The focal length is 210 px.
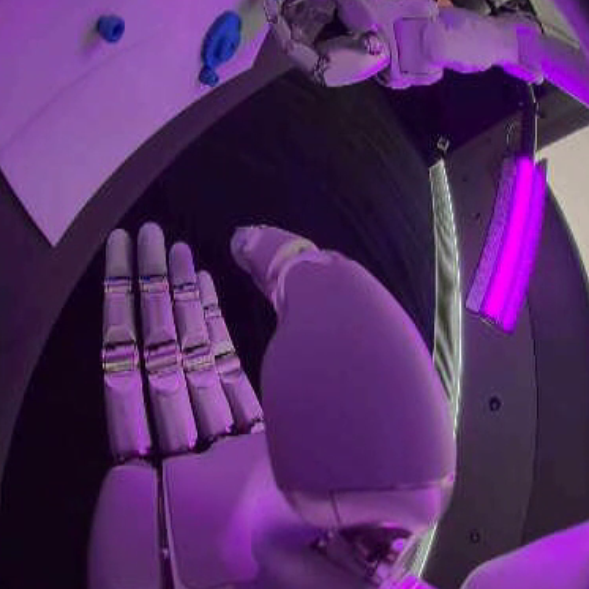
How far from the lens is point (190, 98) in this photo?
0.701 ft

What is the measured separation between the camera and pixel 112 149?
139 millimetres

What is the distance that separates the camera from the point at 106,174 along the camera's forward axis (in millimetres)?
149

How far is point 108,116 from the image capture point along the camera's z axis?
0.109m
